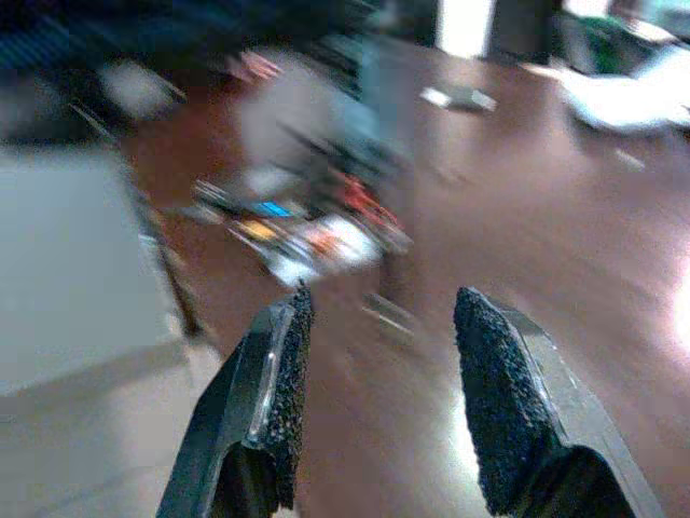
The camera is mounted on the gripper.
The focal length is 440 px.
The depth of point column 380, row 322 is 28.2 centimeters.
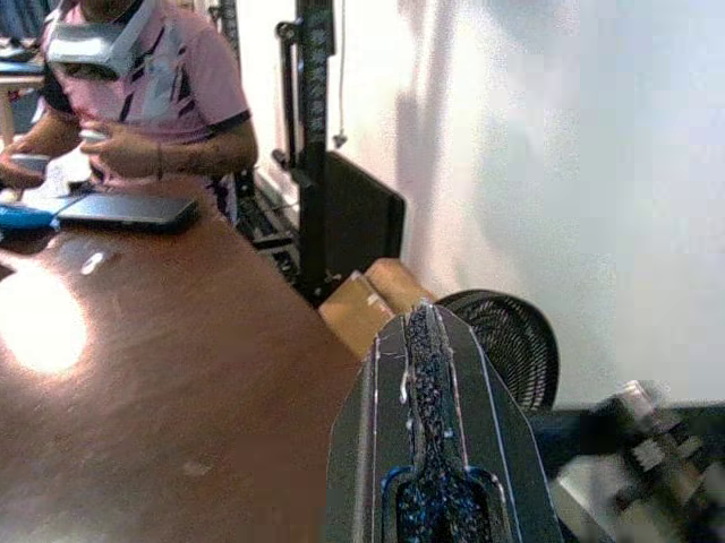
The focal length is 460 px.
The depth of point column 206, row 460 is 28.9 centimeters.
